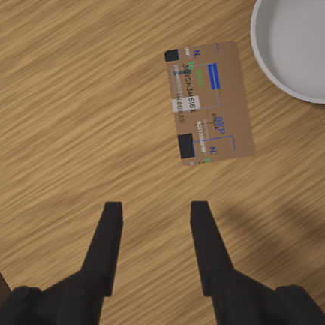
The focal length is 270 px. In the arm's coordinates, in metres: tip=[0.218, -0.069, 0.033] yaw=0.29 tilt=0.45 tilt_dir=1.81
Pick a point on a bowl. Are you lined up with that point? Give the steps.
Bowl: pixel (322, 34)
Spot straight below the gripper: (153, 192)
Offset right in the image: about 0.125 m
Offset up in the image: about 0.113 m
Image right, in the arm's axes = (cos(yaw), sin(yaw)) = (cos(0.29), sin(0.29)) = (0.958, 0.286)
Image up, in the arm's axes = (-sin(yaw), cos(yaw)) = (-0.286, 0.958)
Move = offset right * image right + offset up * image up = 0.125 * (0.958, 0.286) + 0.113 * (-0.286, 0.958) = (0.087, 0.144) m
Goal = tip + move = (0.218, -0.069) + (0.087, 0.144) = (0.305, 0.075) m
Distance to move = sqrt(0.087^2 + 0.144^2) = 0.168 m
Lined up (within 0.02 m)? 0.168 >= 0.02, so no
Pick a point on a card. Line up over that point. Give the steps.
Card: pixel (209, 103)
Spot straight below the gripper: (153, 192)
Offset right in the image: about 0.041 m
Offset up in the image: about 0.064 m
Image right, in the arm's axes = (cos(yaw), sin(yaw)) = (cos(0.29), sin(0.29)) = (0.958, 0.286)
Image up, in the arm's axes = (-sin(yaw), cos(yaw)) = (-0.286, 0.958)
Move = offset right * image right + offset up * image up = 0.041 * (0.958, 0.286) + 0.064 * (-0.286, 0.958) = (0.021, 0.073) m
Goal = tip + move = (0.218, -0.069) + (0.021, 0.073) = (0.239, 0.004) m
Distance to move = sqrt(0.021^2 + 0.073^2) = 0.076 m
Lined up to begin with (within 0.02 m)? 0.076 >= 0.02, so no
